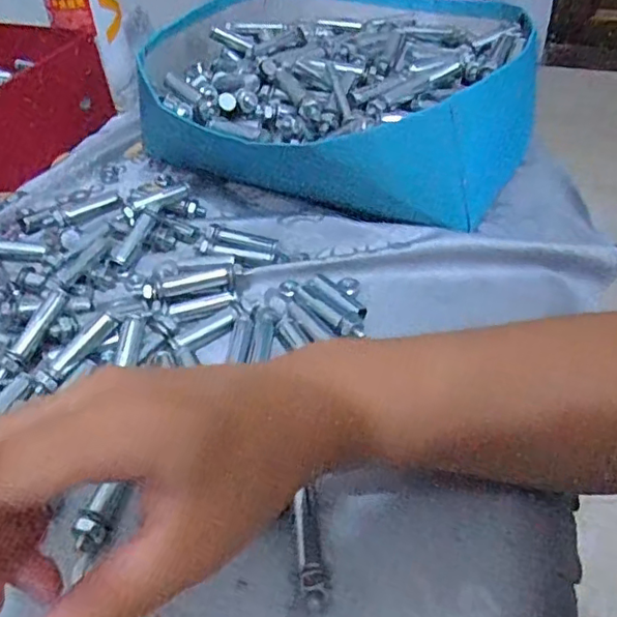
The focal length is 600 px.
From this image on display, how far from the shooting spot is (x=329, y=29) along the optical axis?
49.7 cm

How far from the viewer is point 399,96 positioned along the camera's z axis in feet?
1.280

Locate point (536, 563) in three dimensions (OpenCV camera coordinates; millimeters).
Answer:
(93, 103, 257)

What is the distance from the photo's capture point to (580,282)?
1.219 feet

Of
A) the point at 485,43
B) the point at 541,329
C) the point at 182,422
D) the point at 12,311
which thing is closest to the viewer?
the point at 182,422

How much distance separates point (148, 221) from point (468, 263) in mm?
211

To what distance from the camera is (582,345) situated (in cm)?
27.5

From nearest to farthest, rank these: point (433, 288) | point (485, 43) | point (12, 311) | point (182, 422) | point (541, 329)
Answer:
point (182, 422)
point (541, 329)
point (12, 311)
point (433, 288)
point (485, 43)

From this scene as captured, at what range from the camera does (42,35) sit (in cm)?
54.2

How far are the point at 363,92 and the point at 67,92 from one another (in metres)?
0.292

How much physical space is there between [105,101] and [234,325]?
0.316m

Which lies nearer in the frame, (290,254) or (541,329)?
(541,329)

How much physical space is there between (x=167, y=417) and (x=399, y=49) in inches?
13.71

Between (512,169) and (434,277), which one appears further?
(512,169)

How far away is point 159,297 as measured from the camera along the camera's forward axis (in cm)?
35.3

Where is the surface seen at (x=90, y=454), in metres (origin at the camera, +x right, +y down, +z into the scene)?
(-0.056, 0.037, 0.160)

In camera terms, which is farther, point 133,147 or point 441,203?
point 133,147

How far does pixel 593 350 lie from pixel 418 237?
139mm

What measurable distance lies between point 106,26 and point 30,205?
220 millimetres

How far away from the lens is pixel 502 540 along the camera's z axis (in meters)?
0.260

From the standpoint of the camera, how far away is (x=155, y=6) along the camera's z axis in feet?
2.470

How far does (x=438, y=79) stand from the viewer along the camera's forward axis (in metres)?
0.406

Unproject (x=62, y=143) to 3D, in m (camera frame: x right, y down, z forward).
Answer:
(-0.227, -0.153, 0.543)
